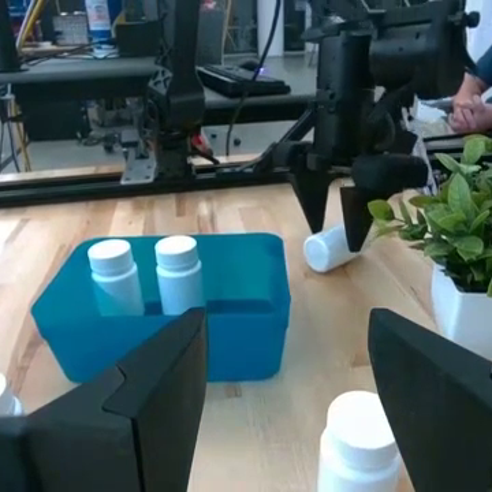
Q: Going by the picture, should the teal basket @ 89,336 be shifted left or right to make it more off-centre?
A: left
Q: After mirroring the image left-to-right, is the teal basket @ 89,336 on the left or right side?
A: right
